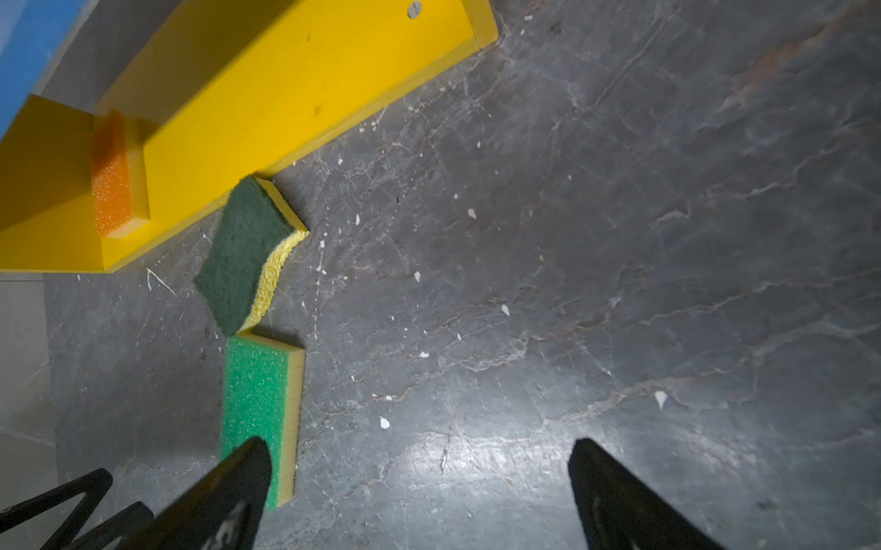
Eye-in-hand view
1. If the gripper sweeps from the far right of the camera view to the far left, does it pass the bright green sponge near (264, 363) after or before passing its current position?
after
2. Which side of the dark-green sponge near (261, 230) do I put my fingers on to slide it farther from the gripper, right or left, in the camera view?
right
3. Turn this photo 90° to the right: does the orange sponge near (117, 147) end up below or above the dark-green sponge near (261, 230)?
above
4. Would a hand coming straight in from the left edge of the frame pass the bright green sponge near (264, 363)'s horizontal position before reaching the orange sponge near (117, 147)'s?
no
